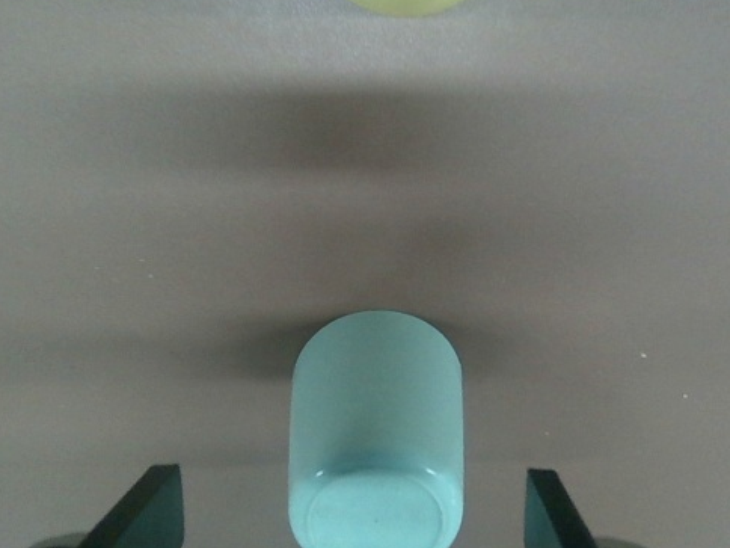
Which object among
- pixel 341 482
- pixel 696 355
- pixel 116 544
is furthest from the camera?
pixel 696 355

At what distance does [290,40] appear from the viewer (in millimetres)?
214

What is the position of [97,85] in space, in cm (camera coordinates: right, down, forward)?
(-9.9, -7.0, 22.1)

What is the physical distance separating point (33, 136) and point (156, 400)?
0.395ft

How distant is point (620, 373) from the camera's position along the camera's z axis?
0.850 ft

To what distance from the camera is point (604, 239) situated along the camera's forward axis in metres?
0.238

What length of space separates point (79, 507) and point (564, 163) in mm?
274

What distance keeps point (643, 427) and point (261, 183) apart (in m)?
0.207

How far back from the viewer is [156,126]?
0.225 meters

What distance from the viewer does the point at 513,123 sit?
0.223m

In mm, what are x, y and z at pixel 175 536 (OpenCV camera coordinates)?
(-47, 66, 149)

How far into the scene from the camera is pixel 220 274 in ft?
0.806

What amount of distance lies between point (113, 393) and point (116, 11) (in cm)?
15.8

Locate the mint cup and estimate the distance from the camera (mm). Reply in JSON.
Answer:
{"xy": [376, 449], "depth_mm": 178}

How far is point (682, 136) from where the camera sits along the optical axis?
0.731 ft

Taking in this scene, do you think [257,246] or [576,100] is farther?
[257,246]

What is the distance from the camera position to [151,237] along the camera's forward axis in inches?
9.47

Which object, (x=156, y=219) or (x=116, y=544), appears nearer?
(x=116, y=544)
